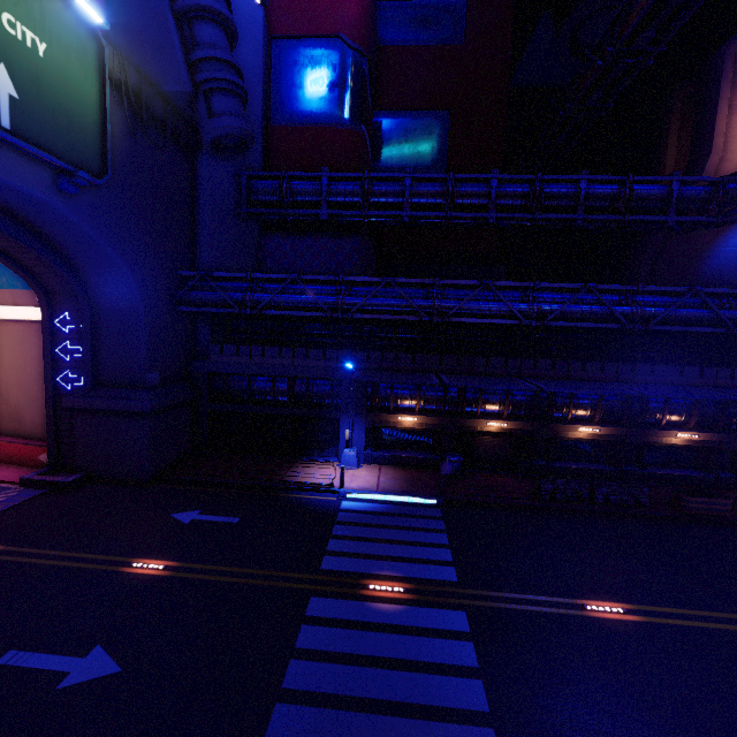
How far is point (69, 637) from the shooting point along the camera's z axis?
30.5 ft

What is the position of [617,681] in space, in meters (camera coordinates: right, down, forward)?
(5.90, 7.40, 8.73)

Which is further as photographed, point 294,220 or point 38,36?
point 294,220

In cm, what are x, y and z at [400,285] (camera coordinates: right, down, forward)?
(184, -484, 2136)

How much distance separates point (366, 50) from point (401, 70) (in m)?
7.86

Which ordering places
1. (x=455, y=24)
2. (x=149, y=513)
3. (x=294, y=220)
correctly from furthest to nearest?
(x=455, y=24)
(x=294, y=220)
(x=149, y=513)

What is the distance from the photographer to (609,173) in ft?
135

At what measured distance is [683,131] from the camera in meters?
31.1

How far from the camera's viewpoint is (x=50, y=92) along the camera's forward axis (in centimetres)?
1203

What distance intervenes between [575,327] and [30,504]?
2730 centimetres

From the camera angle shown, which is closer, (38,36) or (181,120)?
(38,36)

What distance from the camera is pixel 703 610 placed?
11164mm

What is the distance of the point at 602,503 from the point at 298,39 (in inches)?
1276

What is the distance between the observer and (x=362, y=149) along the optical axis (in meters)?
24.8

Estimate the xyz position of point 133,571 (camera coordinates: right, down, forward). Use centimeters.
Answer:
(-755, 652, 1181)

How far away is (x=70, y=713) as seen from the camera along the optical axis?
24.6 ft

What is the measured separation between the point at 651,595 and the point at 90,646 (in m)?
16.1

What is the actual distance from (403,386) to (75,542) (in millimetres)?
15948

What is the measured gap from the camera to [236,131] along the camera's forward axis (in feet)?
59.4

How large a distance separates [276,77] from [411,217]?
12973mm

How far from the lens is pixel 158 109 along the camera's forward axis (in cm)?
1769

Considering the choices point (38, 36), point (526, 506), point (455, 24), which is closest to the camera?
point (38, 36)

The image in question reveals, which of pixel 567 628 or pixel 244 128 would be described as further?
pixel 244 128
